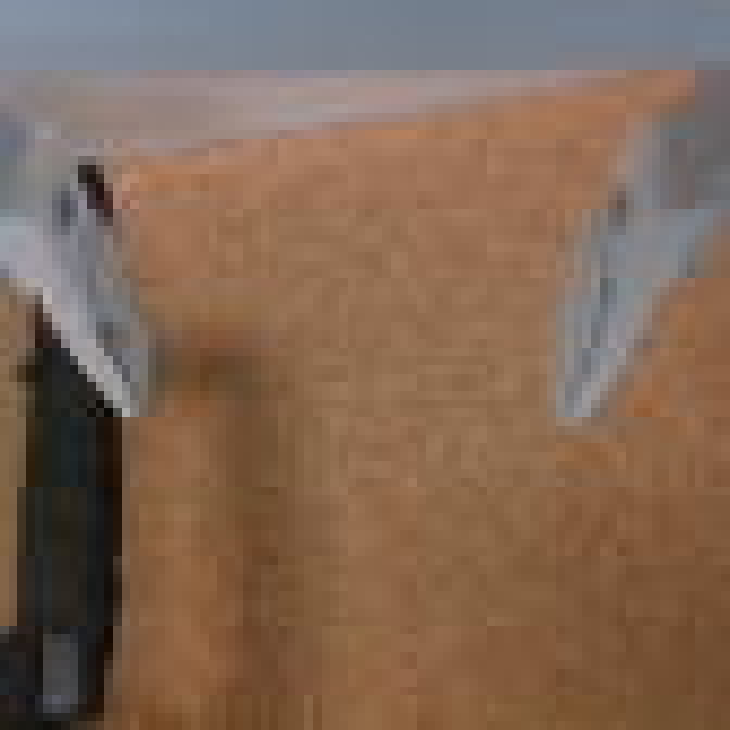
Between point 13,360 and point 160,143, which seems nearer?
point 13,360

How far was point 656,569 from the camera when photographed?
0.433 metres

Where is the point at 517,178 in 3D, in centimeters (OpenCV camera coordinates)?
(8.7, -11.5, 55.6)

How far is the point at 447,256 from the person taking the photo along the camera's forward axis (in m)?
0.532

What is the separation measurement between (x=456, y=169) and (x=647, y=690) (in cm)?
31.5

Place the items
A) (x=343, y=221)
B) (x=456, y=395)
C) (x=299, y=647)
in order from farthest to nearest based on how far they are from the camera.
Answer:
(x=343, y=221) > (x=456, y=395) > (x=299, y=647)

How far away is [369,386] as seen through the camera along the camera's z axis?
49.4cm

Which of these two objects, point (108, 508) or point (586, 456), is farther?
point (586, 456)

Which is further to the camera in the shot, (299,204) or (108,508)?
(299,204)

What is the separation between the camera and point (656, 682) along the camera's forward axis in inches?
16.15

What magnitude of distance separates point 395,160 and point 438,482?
216mm

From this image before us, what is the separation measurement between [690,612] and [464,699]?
11.1 centimetres

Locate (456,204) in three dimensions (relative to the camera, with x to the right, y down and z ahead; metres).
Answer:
(0.050, -0.098, 0.550)

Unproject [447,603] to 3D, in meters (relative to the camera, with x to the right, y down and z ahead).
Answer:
(0.035, 0.113, 0.435)

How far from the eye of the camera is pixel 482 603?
43.3 cm

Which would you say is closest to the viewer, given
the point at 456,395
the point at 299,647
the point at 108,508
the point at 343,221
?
the point at 108,508

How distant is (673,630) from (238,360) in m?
0.259

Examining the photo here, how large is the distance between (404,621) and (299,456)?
100 mm

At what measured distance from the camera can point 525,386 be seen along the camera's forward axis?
48.6 cm

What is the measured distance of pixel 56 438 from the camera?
0.305 metres

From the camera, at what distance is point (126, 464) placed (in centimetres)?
47.4

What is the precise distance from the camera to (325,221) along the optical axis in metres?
0.549

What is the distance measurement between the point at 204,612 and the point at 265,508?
58 millimetres
